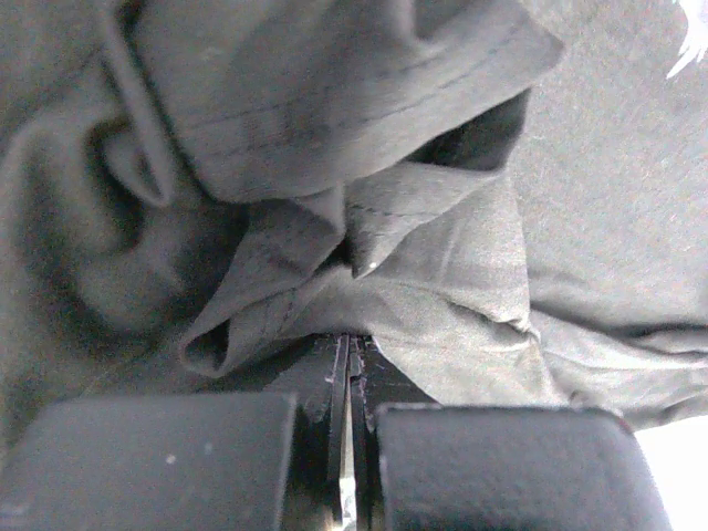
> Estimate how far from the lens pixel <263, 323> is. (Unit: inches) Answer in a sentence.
Relative to the camera, pixel <263, 323> sits at a depth of 4.4in.
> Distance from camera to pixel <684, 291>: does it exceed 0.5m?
no
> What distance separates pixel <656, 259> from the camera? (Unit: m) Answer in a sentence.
In camera coordinates, pixel <656, 259> has a depth of 0.214m.
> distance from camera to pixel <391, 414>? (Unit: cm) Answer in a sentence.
The z-distance from the camera to pixel <391, 414> is 3.7cm.
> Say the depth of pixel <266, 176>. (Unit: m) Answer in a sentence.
Measured from the camera, pixel <266, 176> is 0.101m away.
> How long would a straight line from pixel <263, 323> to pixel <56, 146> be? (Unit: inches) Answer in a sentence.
The Euclidean distance from pixel <263, 323> to pixel <56, 146> measures 2.3in.
